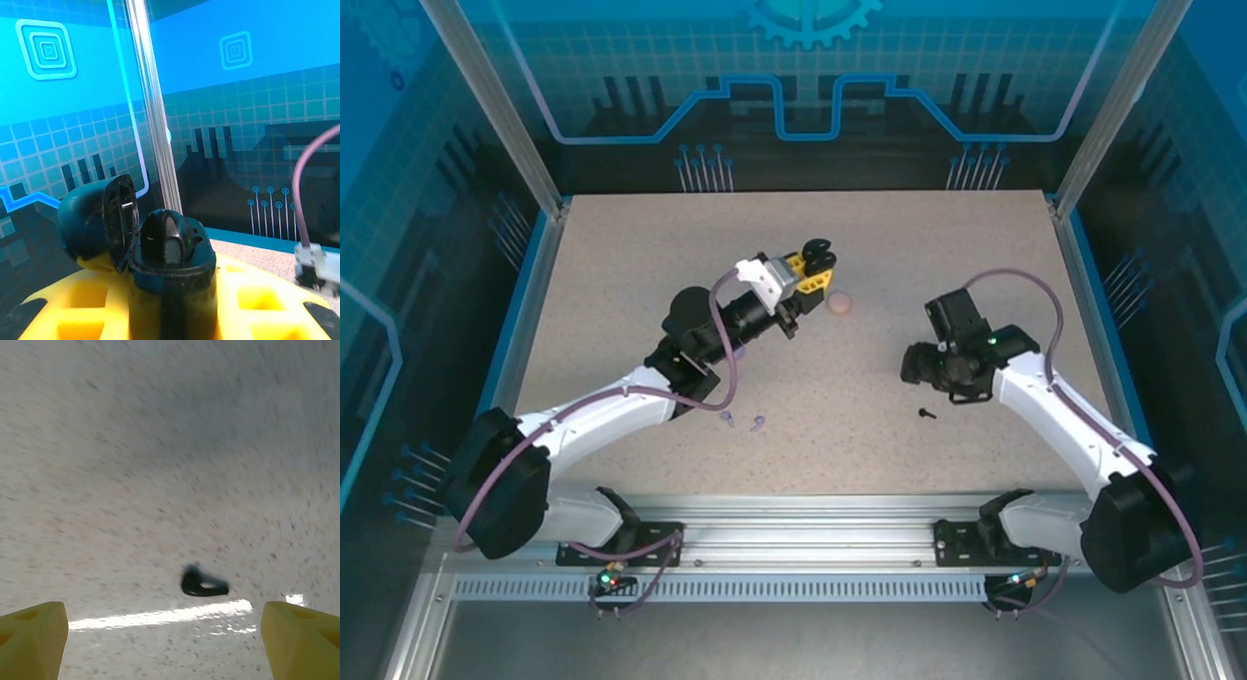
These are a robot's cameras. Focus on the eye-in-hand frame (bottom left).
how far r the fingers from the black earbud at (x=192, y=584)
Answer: 9.7 cm.
